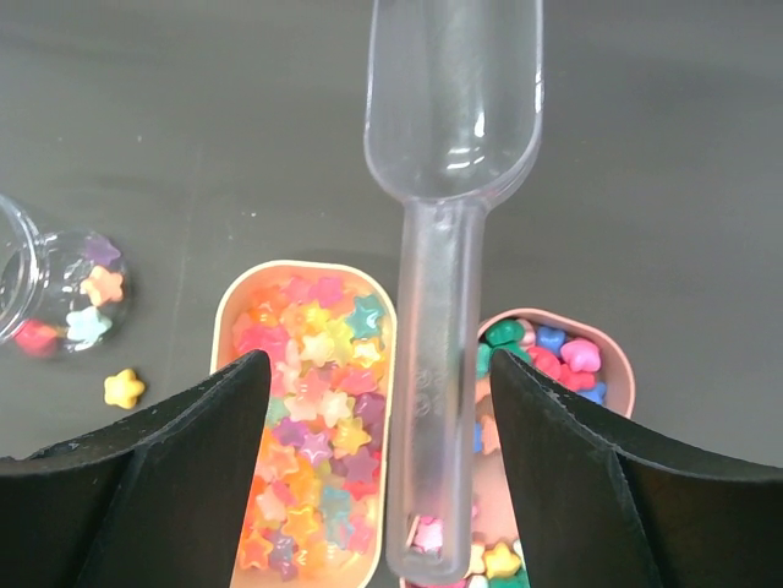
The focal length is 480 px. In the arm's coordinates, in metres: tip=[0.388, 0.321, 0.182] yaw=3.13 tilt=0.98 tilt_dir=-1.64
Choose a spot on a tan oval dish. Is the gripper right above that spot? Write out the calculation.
Tan oval dish: pixel (355, 570)
Where the gripper would land: (363, 356)
Offset right in the image ≈ -0.005 m
Offset up in the image ≈ -0.122 m
Image right, in the arm's axes = (cos(yaw), sin(yaw)) = (cos(3.13), sin(3.13)) = (-1.000, 0.012)
Image up, in the arm's axes = (-sin(yaw), cos(yaw)) = (-0.012, -1.000)
Move = offset right × image right + offset up × image up = -0.005 × (-1.000, 0.012) + (-0.122) × (-0.012, -1.000) = (0.006, 0.122) m
New position = tip + move = (0.388, 0.321) + (0.006, 0.122) = (0.394, 0.443) m
Length of the move = √(0.006² + 0.122²) = 0.122 m
Lined up (within 0.02 m)? 0.122 ≥ 0.02, so no
